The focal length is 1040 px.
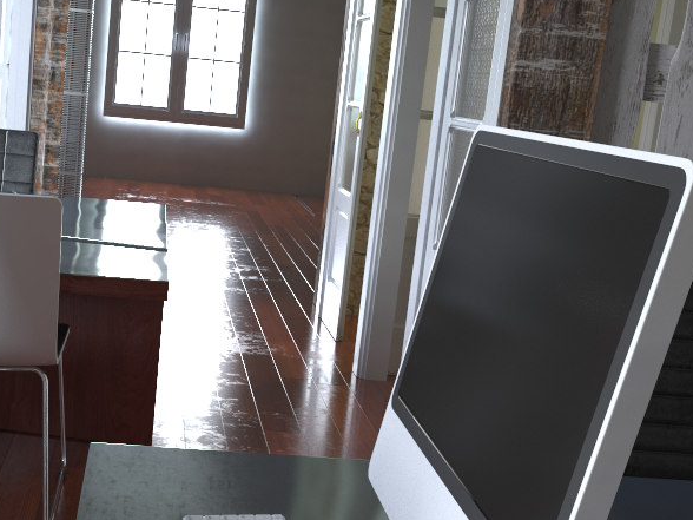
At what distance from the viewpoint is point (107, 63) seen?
1127cm

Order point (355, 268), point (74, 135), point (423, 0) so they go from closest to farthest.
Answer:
point (423, 0) → point (74, 135) → point (355, 268)

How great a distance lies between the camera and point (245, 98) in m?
11.6

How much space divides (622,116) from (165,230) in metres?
2.03

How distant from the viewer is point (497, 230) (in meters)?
1.01

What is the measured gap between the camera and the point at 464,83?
3.48m

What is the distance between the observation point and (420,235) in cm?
377

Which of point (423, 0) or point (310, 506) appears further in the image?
point (423, 0)

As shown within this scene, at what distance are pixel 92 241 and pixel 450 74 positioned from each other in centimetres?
134

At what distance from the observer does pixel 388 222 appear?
14.8 feet

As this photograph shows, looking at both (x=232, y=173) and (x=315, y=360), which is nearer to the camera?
(x=315, y=360)

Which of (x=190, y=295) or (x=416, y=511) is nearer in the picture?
(x=416, y=511)

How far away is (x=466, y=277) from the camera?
1060 mm

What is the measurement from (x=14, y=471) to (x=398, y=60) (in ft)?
7.58

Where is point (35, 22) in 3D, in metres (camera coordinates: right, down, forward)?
(-1.51, -1.16, 5.00)

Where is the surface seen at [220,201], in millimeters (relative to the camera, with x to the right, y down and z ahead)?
(-1276, -600, 10547)

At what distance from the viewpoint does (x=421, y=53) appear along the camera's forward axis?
4391 mm

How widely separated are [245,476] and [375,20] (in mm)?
3902

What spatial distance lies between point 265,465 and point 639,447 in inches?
32.0

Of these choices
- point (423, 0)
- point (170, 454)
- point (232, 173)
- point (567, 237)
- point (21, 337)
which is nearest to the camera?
point (567, 237)

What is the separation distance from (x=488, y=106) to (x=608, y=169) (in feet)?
7.86

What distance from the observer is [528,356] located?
2.84 feet

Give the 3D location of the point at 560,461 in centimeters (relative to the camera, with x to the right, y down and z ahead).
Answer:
(15, 14, 76)
